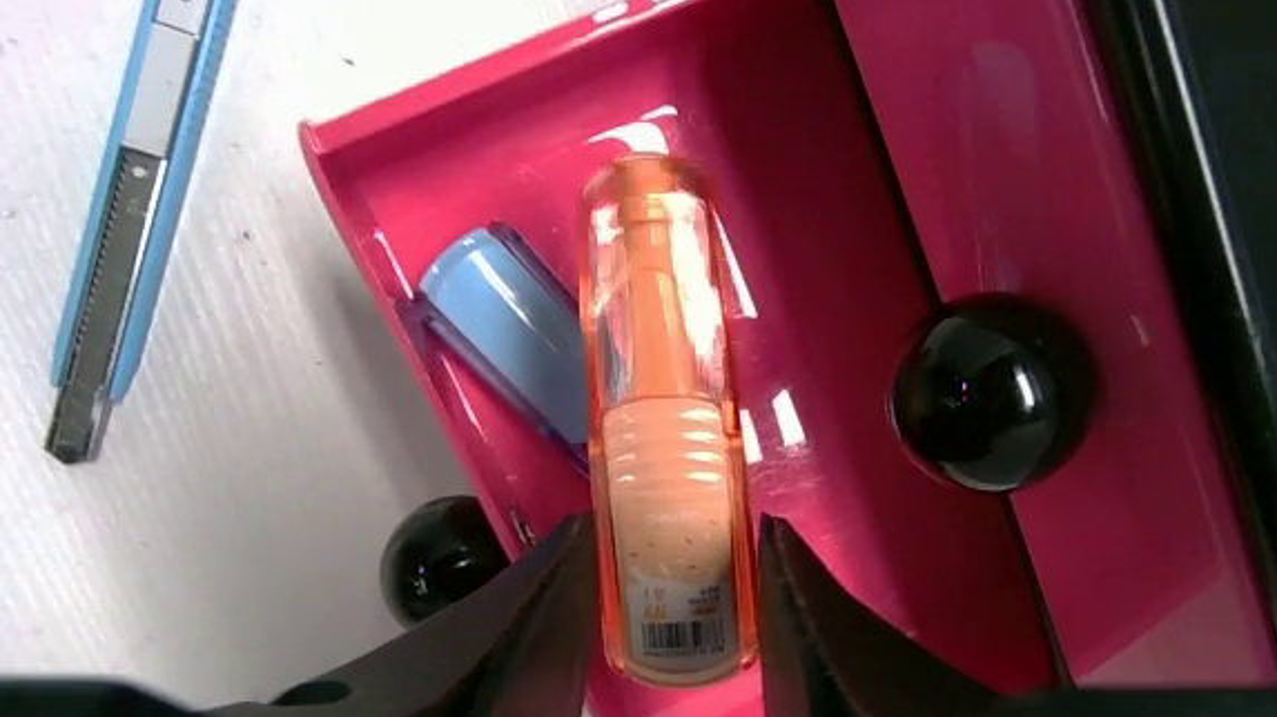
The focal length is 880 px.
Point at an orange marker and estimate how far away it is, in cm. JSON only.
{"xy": [665, 442], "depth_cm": 13.8}
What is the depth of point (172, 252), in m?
0.229
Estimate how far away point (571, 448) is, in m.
0.187
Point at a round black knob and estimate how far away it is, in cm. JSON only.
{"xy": [992, 393], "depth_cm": 12.3}
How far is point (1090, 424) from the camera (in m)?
0.127
